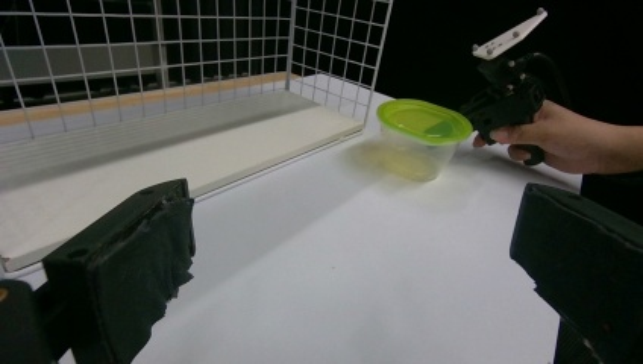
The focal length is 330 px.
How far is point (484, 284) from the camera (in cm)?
25.1
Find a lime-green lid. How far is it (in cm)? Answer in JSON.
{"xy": [420, 119], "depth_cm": 41.4}
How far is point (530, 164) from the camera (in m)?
0.42
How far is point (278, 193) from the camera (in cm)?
31.4
